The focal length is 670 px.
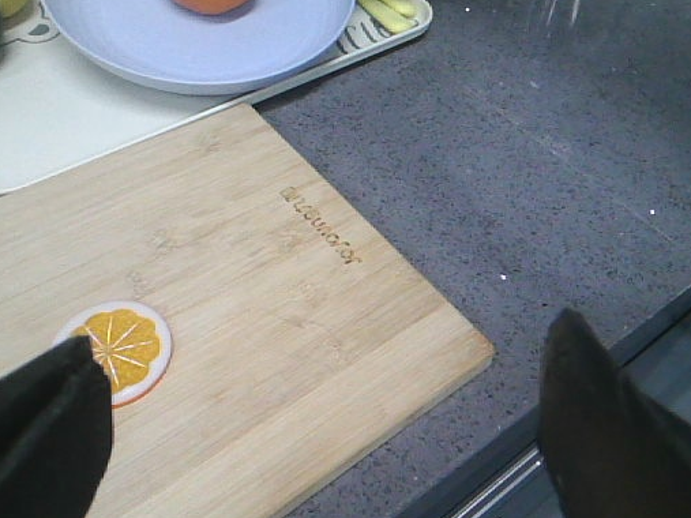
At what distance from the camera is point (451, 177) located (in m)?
0.438

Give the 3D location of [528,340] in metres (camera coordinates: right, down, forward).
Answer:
(0.098, 0.043, 0.361)

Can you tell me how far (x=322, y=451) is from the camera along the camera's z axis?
11.84 inches

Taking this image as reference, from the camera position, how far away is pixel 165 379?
0.316 m

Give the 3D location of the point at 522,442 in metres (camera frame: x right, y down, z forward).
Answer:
(0.098, 0.102, 0.376)

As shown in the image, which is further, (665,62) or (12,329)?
(665,62)

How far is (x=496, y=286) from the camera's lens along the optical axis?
38.3 cm

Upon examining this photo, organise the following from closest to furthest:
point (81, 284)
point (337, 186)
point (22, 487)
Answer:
point (22, 487) → point (81, 284) → point (337, 186)

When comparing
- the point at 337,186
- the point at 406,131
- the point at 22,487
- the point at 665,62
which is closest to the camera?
the point at 22,487

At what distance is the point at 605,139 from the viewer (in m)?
0.470

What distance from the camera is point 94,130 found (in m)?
0.443

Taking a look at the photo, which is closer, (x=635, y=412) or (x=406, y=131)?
(x=635, y=412)

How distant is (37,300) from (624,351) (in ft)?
1.032

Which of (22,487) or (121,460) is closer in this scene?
(22,487)

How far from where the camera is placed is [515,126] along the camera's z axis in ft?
1.558

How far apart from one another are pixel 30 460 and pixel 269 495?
220 millimetres

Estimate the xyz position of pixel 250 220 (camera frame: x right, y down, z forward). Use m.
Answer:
(-0.055, -0.022, 0.384)

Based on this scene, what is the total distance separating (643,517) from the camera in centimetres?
8.0

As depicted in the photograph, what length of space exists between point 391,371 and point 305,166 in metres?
0.149

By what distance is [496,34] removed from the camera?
549 mm

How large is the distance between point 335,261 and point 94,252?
0.428 feet

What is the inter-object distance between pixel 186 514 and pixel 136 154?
0.225 m

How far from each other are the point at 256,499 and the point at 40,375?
0.711 feet
